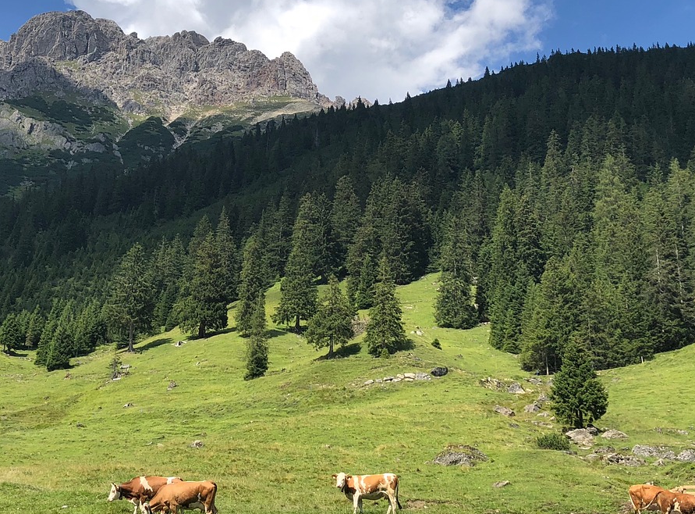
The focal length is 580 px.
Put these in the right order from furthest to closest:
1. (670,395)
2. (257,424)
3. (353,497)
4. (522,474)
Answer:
(670,395) → (257,424) → (522,474) → (353,497)

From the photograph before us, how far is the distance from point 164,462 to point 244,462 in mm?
6399

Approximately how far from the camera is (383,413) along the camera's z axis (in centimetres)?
6661

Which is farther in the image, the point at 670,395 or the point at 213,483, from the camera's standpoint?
the point at 670,395

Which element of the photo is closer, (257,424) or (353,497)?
(353,497)

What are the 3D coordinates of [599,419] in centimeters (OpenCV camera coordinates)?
(2581, 1672, 6327)

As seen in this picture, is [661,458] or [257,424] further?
[257,424]

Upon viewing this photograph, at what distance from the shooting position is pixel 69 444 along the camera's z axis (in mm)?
58847

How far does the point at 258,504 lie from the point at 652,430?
42553 millimetres

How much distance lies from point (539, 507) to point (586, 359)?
29254 mm

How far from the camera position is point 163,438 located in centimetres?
6023

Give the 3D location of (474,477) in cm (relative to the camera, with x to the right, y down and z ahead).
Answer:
(927, 1638, 4490)

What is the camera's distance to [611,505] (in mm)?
36197

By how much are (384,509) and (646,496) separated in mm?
13874

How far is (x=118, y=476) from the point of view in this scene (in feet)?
128

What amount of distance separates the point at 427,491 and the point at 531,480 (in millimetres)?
8111

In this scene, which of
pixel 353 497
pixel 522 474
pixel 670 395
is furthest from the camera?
pixel 670 395

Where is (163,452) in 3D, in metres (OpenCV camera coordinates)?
(-16.71, 17.64, 51.78)

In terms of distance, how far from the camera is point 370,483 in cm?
3405

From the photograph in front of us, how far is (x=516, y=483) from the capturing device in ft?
139

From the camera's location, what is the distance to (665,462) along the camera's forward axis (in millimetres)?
47827

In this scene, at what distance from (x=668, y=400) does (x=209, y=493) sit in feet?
213

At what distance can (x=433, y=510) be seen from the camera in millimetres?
34735
